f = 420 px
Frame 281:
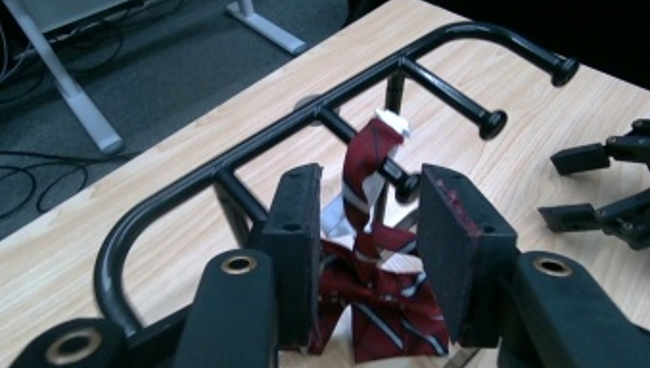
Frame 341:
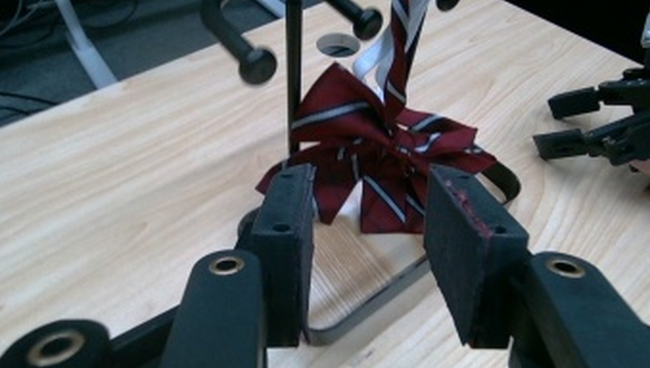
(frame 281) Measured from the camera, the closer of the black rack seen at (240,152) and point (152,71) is the black rack seen at (240,152).
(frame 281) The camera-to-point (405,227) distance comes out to 0.323 m.
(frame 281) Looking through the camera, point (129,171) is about 0.397 m away.
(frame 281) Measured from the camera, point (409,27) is 0.513 m away.
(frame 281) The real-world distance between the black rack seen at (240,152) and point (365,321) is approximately 0.167 m.
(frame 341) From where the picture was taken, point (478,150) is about 0.264 m away.
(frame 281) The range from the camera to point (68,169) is 1.231 m.
